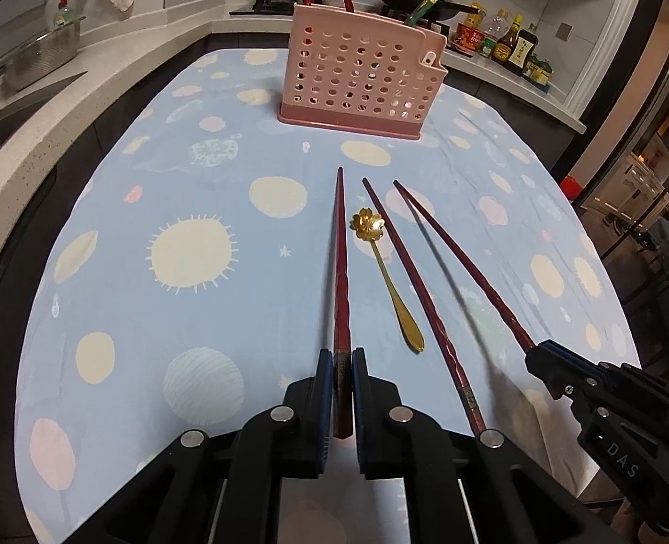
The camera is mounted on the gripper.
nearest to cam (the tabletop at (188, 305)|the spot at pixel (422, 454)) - the spot at pixel (422, 454)
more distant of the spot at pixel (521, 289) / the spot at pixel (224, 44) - the spot at pixel (224, 44)
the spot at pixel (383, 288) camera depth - 21 centimeters
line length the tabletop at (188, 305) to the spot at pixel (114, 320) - 6 centimeters
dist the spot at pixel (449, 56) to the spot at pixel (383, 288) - 79 centimeters
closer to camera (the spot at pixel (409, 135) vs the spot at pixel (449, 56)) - the spot at pixel (409, 135)
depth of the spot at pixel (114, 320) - 15 centimeters
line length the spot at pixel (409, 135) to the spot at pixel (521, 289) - 23 centimeters
